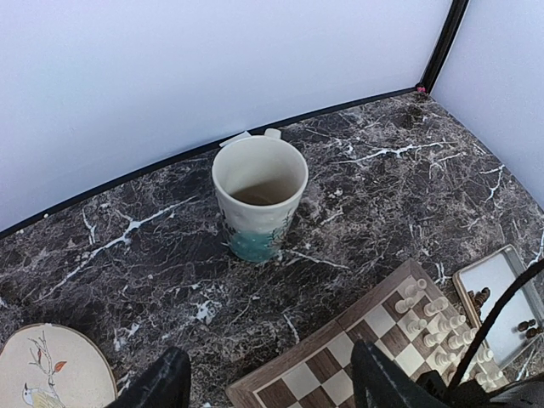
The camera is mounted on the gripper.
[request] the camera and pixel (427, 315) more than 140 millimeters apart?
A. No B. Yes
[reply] B
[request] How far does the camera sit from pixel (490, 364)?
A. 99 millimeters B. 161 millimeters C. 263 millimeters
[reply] C
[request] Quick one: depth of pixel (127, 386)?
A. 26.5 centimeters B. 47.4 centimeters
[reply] A
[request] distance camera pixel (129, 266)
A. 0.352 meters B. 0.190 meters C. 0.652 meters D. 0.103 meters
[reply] A
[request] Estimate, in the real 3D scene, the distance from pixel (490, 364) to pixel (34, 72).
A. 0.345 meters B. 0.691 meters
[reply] B
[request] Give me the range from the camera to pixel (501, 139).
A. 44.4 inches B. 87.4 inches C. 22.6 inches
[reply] C
